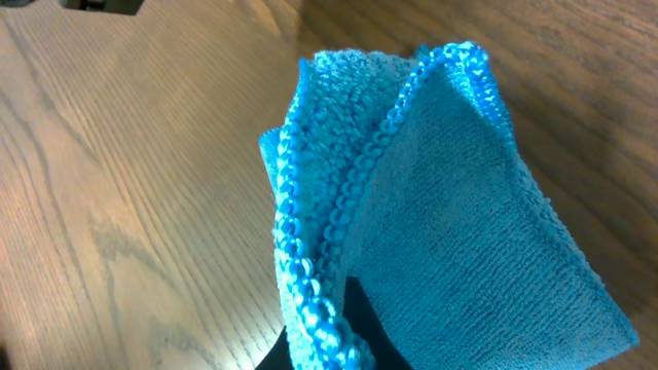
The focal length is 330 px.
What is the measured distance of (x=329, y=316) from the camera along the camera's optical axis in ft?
0.23

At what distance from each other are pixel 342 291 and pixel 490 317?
0.08m

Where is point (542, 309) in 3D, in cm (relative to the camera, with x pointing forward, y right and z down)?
(12.6, 8.3, 4.8)

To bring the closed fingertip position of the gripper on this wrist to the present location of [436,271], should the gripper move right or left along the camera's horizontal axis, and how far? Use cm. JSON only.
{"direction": "right", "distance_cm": 4.4}

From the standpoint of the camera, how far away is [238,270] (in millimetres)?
214

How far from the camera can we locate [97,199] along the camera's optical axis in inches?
11.26

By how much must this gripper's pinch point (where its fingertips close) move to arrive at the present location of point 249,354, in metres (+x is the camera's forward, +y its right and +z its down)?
(0.106, -0.046, 0.068)

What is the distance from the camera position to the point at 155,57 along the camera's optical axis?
0.936 feet

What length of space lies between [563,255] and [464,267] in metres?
0.04

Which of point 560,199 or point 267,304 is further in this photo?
point 267,304

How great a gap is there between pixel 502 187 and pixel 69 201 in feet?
1.15

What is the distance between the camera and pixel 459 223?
0.452 ft

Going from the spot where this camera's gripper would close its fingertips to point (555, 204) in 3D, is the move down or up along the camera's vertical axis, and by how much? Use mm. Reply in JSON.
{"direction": "up", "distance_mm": 26}

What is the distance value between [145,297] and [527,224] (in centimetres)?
25.0

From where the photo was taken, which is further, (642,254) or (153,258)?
(153,258)

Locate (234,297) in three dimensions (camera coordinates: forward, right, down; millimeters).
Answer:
(211, -58, 72)

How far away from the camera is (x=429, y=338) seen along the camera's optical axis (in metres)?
0.13

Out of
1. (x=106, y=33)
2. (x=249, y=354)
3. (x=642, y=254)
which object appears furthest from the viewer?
(x=106, y=33)

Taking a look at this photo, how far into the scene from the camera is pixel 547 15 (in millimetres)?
164

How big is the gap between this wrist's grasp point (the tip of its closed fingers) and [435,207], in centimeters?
6.9

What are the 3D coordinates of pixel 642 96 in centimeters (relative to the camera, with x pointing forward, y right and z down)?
(14.3, 13.7, -3.8)

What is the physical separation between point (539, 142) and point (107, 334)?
317 mm

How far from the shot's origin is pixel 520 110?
162mm

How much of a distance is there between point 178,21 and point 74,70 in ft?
0.47

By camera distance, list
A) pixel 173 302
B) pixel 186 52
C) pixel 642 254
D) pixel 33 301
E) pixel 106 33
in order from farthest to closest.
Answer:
pixel 106 33 > pixel 33 301 > pixel 186 52 > pixel 173 302 > pixel 642 254

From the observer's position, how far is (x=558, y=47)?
16.0cm

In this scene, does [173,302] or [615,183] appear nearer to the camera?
[615,183]
